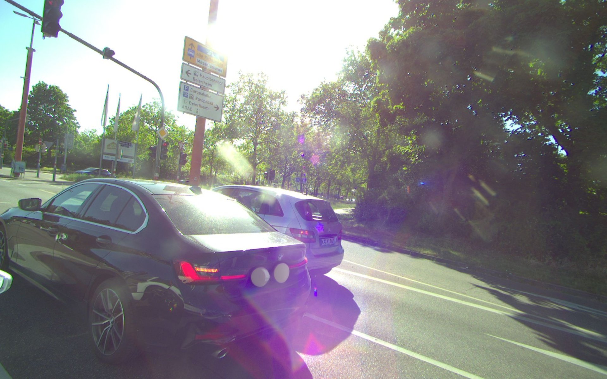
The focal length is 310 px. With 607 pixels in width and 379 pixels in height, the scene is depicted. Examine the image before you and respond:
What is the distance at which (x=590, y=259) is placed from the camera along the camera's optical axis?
1038cm

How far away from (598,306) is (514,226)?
499cm

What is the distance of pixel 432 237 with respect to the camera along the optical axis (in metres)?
13.7

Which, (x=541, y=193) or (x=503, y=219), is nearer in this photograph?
(x=503, y=219)

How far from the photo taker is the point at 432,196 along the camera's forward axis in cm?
1765

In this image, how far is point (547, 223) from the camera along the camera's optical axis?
11.1 meters

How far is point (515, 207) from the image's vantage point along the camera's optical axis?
1439 centimetres

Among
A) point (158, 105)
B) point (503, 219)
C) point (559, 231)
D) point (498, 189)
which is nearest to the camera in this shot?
point (559, 231)

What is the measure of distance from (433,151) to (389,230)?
4101 mm

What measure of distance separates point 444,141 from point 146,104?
3770cm

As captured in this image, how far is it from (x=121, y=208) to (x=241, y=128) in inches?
1557

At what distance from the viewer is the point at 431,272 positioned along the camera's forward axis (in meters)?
8.48

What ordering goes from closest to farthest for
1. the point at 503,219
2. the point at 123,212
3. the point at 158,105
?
1. the point at 123,212
2. the point at 503,219
3. the point at 158,105

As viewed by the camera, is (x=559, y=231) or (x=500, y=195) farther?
(x=500, y=195)

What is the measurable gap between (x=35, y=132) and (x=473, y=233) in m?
67.8

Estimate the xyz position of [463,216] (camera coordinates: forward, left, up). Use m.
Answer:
(13.61, -6.91, -0.79)

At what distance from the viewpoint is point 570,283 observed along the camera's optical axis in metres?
8.45

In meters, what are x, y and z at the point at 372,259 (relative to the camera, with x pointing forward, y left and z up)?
(9.40, -2.05, -1.78)

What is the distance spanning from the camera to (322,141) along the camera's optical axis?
30.1 m

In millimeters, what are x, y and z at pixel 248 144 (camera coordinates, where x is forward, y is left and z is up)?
(40570, 7279, 6707)

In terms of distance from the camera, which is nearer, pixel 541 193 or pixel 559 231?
pixel 559 231

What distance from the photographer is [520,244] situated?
1120 cm

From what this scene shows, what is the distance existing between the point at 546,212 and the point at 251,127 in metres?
31.6
